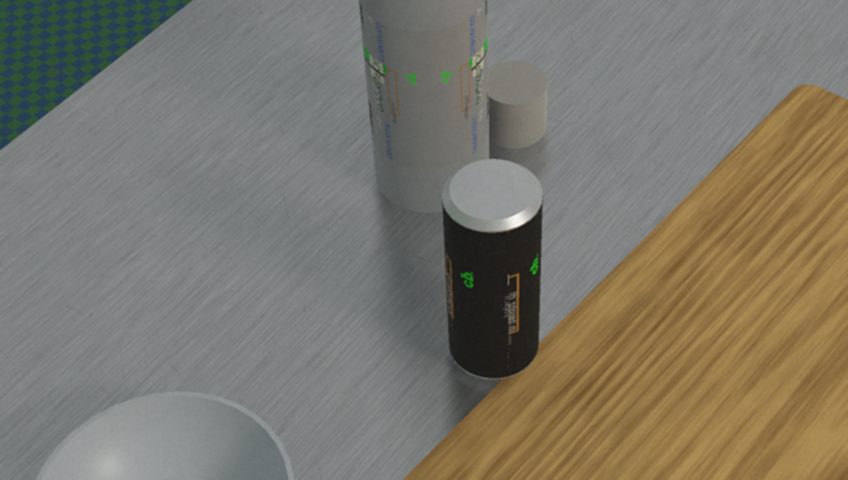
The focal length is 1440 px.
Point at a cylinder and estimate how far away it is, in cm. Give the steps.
Pixel: (516, 104)
Opposite edges: (517, 61), (517, 147)
Span in pixels = 147 - 61 = 86 px
Actual span ≈ 5.8 cm
Distance from the camera = focal length · actual span / span in pixels = 1440 · 5.8 / 86 = 97.1 cm
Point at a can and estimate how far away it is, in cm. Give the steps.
Pixel: (493, 266)
Opposite edges: (445, 269), (540, 269)
Span in pixels = 540 - 445 = 95 px
Actual span ≈ 5.2 cm
Distance from the camera = focal length · actual span / span in pixels = 1440 · 5.2 / 95 = 78.8 cm
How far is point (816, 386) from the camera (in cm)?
82.4
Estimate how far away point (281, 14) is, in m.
1.077
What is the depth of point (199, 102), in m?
1.013
